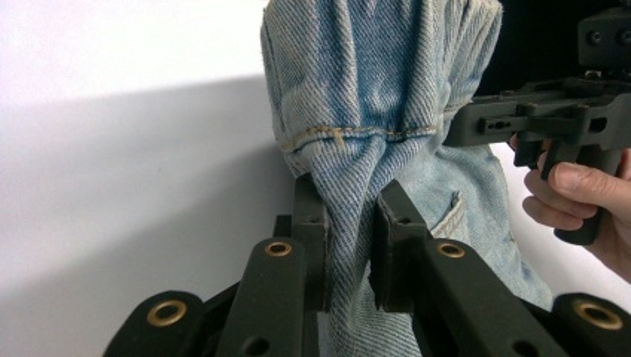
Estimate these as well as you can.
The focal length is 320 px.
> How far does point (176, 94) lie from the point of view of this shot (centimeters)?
17.5 centimeters
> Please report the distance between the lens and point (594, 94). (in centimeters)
18.9 centimeters
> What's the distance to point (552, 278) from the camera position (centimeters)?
27.8 centimeters
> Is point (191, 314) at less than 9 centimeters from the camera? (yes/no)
Yes
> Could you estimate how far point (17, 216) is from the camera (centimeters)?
11.0 centimeters
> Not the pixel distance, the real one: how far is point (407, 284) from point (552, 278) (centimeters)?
27.6 centimeters
